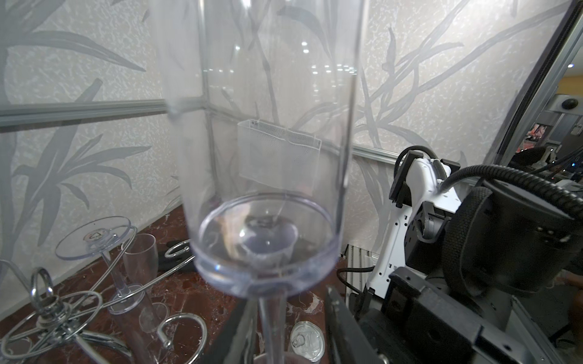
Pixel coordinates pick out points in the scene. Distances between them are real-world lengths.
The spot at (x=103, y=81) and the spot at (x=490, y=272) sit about 805 millimetres from each other.
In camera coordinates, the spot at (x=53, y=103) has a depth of 448 millimetres.
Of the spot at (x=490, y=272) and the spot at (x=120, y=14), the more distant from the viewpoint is the spot at (x=120, y=14).
